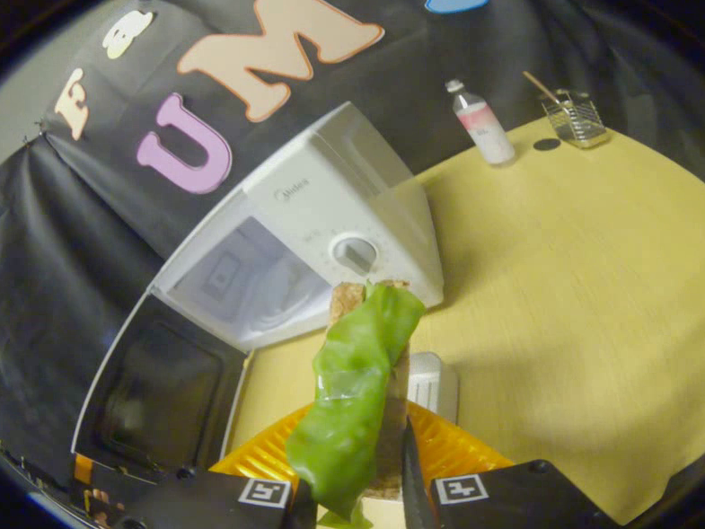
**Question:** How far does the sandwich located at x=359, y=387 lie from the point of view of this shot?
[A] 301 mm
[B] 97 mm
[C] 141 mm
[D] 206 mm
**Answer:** B

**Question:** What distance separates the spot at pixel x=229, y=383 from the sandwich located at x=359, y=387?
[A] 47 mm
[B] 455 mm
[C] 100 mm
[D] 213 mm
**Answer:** B

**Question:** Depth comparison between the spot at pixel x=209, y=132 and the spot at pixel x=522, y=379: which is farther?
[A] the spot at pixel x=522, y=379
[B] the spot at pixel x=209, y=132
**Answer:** B

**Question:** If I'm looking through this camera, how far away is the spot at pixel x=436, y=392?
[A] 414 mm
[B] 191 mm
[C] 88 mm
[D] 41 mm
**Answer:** B

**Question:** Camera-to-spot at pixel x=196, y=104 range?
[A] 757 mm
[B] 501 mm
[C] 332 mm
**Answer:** B

